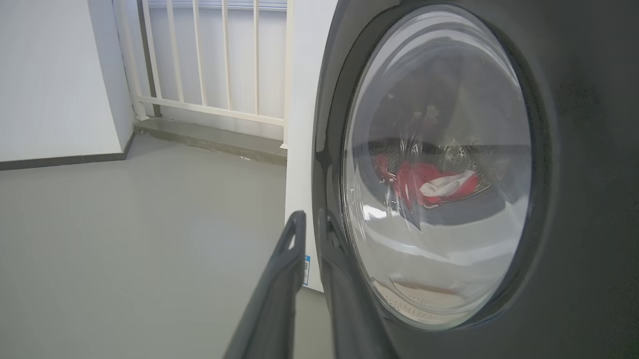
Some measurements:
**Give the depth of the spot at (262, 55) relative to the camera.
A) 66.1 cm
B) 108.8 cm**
B

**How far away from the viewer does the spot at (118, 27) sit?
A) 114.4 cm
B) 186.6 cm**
A

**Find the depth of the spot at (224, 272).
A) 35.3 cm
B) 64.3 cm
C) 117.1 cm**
B

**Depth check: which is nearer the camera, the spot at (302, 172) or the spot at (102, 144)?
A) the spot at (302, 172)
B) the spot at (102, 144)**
A

